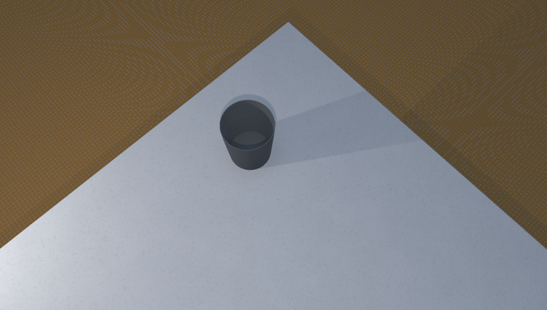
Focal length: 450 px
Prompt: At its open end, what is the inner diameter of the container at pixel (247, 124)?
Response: 4.0 inches

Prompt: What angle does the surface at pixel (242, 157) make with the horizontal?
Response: 87°

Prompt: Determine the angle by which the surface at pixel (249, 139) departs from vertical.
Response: 90°

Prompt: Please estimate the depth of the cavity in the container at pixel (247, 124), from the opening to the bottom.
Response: 5.2 inches

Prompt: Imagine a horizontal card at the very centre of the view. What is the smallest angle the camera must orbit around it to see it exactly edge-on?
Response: 69°

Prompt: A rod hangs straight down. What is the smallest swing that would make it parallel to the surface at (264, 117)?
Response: 3°

